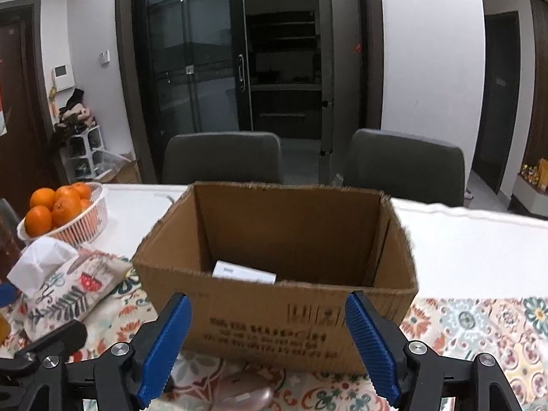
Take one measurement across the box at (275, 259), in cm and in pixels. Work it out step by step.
Real size ≈ 19.8 cm
Opposite edges: (269, 365), (280, 185)
Size in the image = √((280 − 269)² + (365 − 185)²) = 180 px
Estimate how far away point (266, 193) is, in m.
0.302
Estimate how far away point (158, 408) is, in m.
0.219
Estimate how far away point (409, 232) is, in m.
0.454
